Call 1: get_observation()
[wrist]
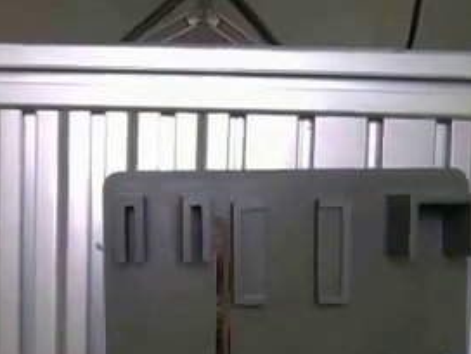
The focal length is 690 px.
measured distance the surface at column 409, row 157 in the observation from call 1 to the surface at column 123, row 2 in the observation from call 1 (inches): 34.6
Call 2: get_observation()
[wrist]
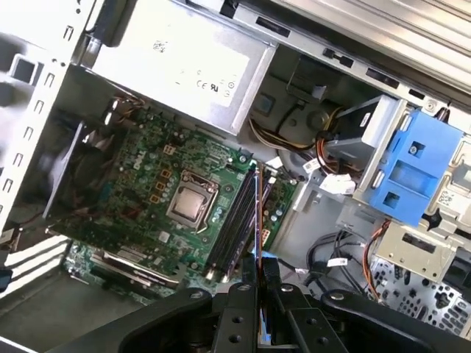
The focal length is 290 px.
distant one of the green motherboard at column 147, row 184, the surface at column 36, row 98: green motherboard at column 147, row 184
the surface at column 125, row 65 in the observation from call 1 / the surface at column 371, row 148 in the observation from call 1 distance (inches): 5.8
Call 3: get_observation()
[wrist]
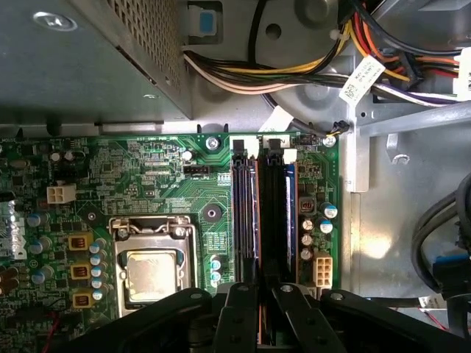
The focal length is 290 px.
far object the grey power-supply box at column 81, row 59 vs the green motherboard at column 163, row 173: green motherboard
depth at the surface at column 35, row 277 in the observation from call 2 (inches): 13.5
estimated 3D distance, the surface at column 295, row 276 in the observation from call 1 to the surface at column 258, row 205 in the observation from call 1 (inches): 1.8
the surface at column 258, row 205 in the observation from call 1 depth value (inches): 15.0
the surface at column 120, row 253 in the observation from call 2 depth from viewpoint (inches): 12.7
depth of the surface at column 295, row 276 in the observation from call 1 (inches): 15.3
